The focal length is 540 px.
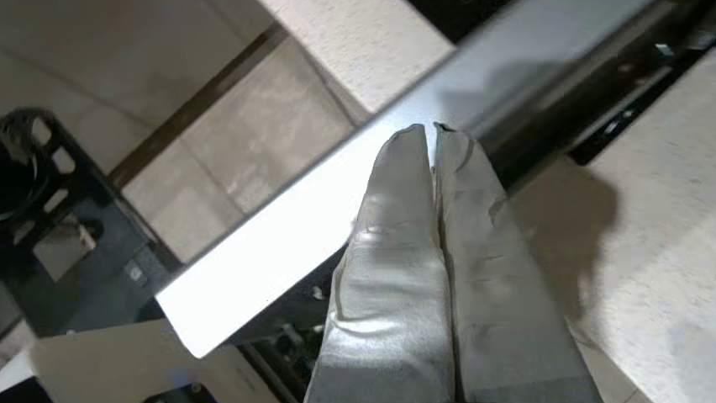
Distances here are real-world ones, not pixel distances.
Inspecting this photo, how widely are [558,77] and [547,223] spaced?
28.8cm

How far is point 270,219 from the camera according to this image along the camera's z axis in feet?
0.616

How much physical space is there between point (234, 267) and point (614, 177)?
1.189ft

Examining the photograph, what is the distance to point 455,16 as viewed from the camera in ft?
1.627

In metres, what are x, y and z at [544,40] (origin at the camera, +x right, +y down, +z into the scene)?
(0.065, -0.056, 0.185)

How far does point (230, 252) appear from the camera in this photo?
190mm

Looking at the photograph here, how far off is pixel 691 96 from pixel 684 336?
0.195 meters

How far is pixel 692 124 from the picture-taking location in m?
0.431

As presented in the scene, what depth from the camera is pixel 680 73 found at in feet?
1.417

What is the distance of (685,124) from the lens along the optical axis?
17.02 inches

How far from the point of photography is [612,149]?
44.5 centimetres

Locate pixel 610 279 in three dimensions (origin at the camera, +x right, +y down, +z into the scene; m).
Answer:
(0.205, 0.063, 0.434)

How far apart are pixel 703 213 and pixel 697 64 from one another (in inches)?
4.90

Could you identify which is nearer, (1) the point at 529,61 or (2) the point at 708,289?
(1) the point at 529,61

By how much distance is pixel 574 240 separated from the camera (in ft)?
1.464

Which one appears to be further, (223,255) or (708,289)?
(708,289)

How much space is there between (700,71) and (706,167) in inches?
3.17

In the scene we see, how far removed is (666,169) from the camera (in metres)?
0.432

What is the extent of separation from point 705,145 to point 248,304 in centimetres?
40.8

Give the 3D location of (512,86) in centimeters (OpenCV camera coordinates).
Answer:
(5.4, -4.1, 18.7)
